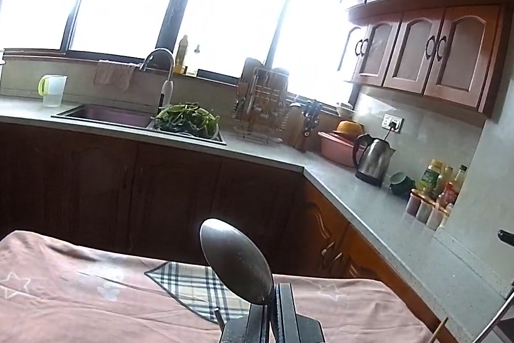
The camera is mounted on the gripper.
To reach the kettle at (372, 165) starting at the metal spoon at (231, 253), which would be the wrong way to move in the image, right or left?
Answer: left
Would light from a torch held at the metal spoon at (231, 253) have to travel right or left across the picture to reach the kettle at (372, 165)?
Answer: right
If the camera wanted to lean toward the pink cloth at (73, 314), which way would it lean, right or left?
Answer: left
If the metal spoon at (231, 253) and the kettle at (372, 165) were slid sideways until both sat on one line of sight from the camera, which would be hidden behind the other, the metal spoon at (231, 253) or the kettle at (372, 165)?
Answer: the kettle
